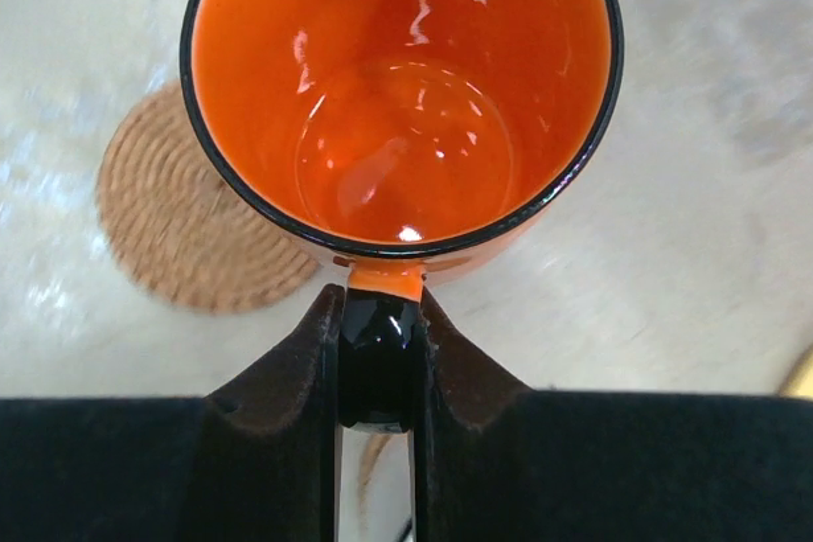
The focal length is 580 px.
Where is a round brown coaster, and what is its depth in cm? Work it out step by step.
Position in the image: (201, 251)
Endpoints: (117, 131), (253, 308)
Apparent size = sqrt((253 - 117)^2 + (308 - 131)^2) = 223 px
Actual size: about 9.8 cm
Distance = focal length * actual size / apparent size = 580 * 9.8 / 223 = 25.5 cm
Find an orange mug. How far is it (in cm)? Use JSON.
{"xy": [405, 40], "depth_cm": 16.2}
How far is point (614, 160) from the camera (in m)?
0.271
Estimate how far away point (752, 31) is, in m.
0.284
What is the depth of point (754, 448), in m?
0.034
